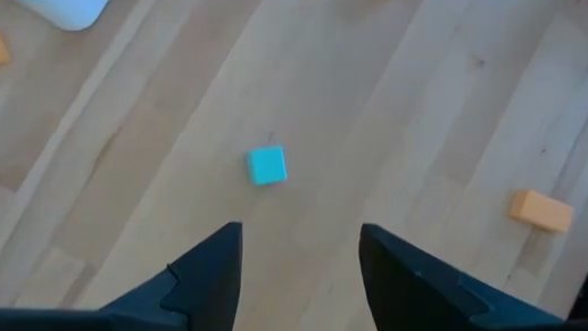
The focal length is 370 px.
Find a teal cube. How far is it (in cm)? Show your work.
Location: (266, 158)
Opposite edges: (264, 148), (269, 183)
Apparent size = sqrt((269 - 264)^2 + (183 - 148)^2) = 35 px
True size ≈ 3.2 cm
Depth = focal length * true size / apparent size = 370 * 3.2 / 35 = 33.8 cm
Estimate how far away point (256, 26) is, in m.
0.36
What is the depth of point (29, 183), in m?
0.32
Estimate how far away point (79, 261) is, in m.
0.33
